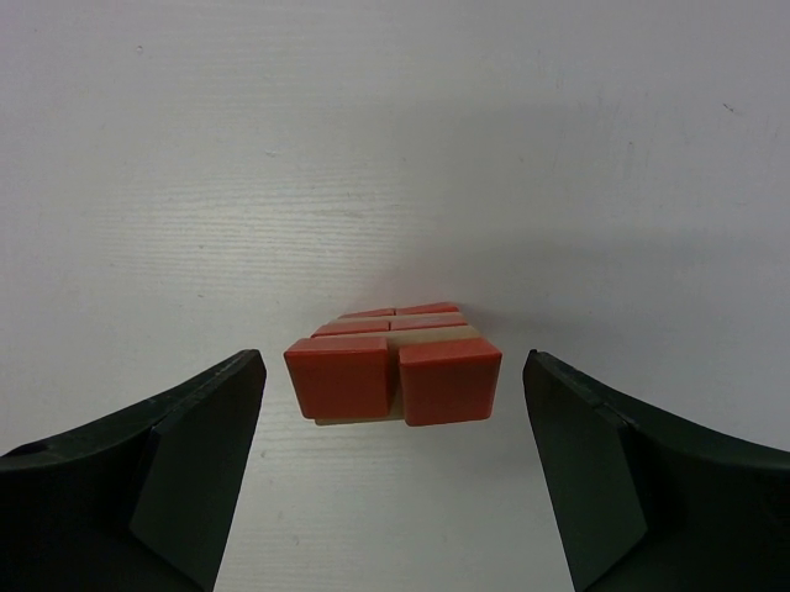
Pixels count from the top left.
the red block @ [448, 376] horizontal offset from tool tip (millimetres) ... 17 right
